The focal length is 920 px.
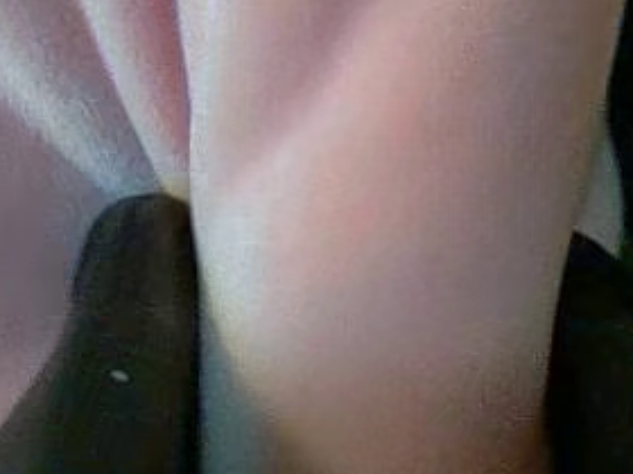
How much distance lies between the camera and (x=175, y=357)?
0.067 metres

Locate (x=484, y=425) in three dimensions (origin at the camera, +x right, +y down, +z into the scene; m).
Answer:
(0.012, 0.014, 0.068)

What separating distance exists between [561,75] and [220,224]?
2.7 cm

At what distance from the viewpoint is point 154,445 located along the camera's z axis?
61mm

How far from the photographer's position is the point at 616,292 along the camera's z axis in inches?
2.89

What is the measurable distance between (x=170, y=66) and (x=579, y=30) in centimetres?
3.3

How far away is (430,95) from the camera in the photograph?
0.064 meters

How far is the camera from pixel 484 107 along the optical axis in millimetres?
65

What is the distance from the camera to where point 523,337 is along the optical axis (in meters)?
0.069

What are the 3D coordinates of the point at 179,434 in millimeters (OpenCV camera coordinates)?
(-9, 14, 63)

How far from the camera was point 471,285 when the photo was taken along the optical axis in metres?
0.067

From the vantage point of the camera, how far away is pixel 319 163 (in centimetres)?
6.6

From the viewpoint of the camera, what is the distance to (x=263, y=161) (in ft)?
0.222

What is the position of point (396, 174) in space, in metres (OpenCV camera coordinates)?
(0.005, -0.004, 0.065)

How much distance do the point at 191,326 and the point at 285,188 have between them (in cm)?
1.3
